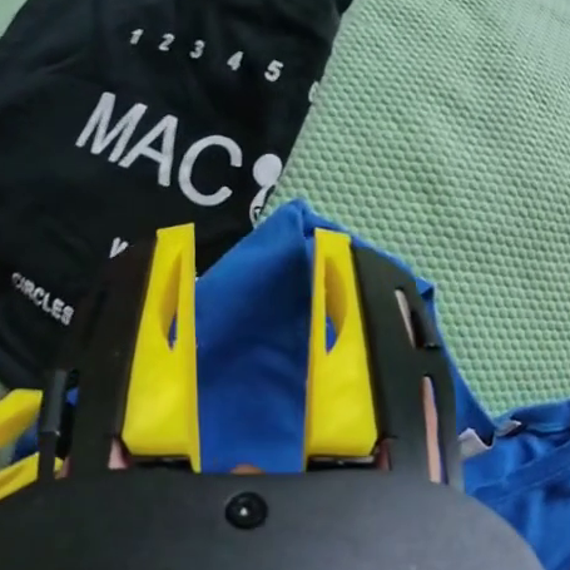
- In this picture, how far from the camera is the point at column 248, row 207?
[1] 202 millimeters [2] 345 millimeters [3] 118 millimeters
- [1] 202 millimeters
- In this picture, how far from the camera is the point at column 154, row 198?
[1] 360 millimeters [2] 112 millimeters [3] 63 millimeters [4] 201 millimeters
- [4] 201 millimeters
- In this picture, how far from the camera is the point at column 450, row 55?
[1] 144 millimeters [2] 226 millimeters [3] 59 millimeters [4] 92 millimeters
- [2] 226 millimeters
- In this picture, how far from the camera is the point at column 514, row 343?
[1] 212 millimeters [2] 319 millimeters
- [1] 212 millimeters
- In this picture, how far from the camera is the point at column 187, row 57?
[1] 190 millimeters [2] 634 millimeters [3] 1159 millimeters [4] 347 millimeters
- [1] 190 millimeters
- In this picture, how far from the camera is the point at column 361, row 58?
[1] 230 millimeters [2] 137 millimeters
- [1] 230 millimeters
